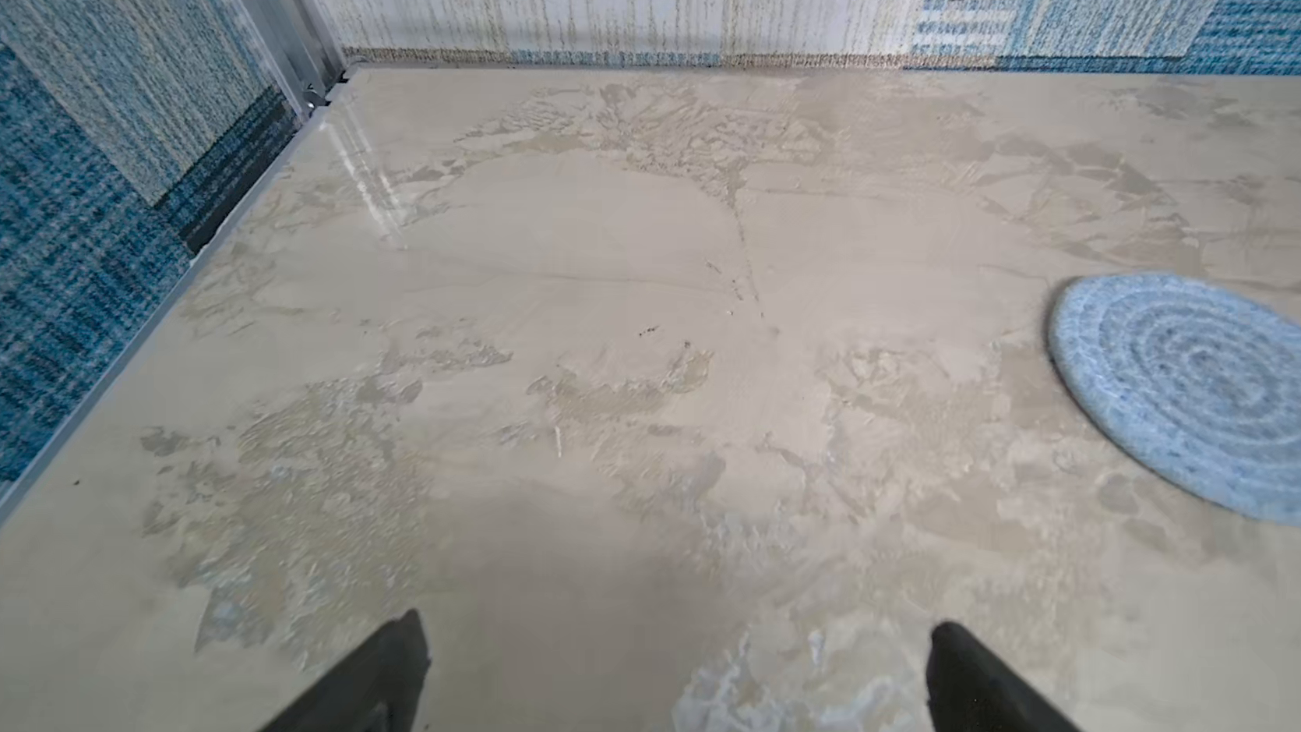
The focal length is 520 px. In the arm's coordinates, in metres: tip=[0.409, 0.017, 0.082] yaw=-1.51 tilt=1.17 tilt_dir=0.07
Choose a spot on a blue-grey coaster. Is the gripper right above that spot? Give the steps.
Blue-grey coaster: pixel (1224, 396)
Going straight down, the gripper lands at: (672, 714)
Offset right in the picture ≈ 0.206 m
Offset up in the picture ≈ 0.090 m
Picture right, in the arm's axes = (cos(yaw), sin(yaw)) = (cos(-1.51), sin(-1.51)) = (0.061, -0.998)
Picture up, in the arm's axes = (-sin(yaw), cos(yaw)) = (0.998, 0.061)
Move = offset right · picture right + offset up · picture up = 0.206 · (0.061, -0.998) + 0.090 · (0.998, 0.061) = (0.102, -0.200) m
Target = tip + move = (0.409, 0.017) + (0.102, -0.200) = (0.511, -0.183) m
Length of the move = √(0.102² + (-0.200)²) = 0.225 m
Lined up (within 0.02 m)? 0.225 ≥ 0.02, so no
